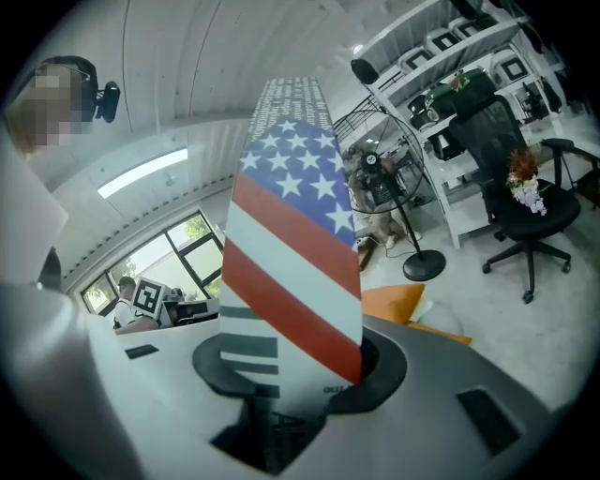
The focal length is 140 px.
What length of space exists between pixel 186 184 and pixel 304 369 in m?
3.467

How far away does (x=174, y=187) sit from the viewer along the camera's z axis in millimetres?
2160

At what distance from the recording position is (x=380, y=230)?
1605 mm

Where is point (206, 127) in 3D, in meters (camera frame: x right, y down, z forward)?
(-1.211, -1.486, 1.396)

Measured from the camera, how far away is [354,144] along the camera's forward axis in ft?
3.010

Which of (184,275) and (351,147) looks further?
(184,275)

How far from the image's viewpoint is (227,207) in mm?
3247

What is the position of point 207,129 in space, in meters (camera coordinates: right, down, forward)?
(-1.358, -1.640, 1.604)

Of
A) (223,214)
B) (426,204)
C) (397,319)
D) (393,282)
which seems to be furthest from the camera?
(223,214)

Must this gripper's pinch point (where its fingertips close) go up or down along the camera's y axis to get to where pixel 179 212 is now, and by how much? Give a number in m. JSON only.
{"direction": "up", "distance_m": 0.627}

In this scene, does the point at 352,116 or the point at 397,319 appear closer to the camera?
the point at 397,319

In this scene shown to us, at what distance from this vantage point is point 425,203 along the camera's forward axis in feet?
4.544

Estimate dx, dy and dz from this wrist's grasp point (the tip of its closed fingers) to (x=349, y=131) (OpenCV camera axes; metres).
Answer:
(0.395, -0.854, 0.772)

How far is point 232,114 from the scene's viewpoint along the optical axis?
5.118 ft

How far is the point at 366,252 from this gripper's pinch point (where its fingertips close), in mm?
2008

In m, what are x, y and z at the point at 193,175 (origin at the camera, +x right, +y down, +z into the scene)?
(-2.092, -1.259, 2.331)

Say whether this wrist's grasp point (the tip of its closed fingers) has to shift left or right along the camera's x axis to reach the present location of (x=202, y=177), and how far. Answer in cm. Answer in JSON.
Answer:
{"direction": "left", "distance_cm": 205.4}

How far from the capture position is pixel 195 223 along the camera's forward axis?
2982 millimetres

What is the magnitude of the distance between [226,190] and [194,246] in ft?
5.202

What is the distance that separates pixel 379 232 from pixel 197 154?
121.22 inches

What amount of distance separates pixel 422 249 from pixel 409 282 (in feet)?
1.592

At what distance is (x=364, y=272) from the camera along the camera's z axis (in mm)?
1655

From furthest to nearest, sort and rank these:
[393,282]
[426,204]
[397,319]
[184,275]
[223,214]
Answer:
1. [223,214]
2. [184,275]
3. [426,204]
4. [393,282]
5. [397,319]

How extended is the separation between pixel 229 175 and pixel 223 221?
143.6 centimetres

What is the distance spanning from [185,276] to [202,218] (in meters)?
1.416

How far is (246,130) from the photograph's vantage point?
7.139 ft

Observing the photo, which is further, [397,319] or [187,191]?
[187,191]
